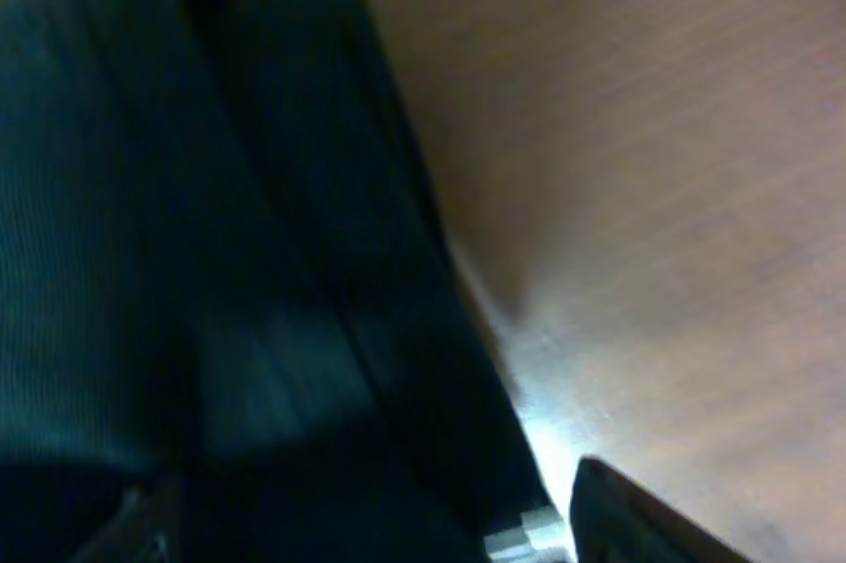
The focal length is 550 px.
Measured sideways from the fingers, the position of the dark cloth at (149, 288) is 48 millimetres left.
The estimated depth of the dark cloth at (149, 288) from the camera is 116 millimetres.
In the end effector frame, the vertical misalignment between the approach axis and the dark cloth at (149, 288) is 25 millimetres up.
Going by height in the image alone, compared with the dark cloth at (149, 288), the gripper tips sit lower.
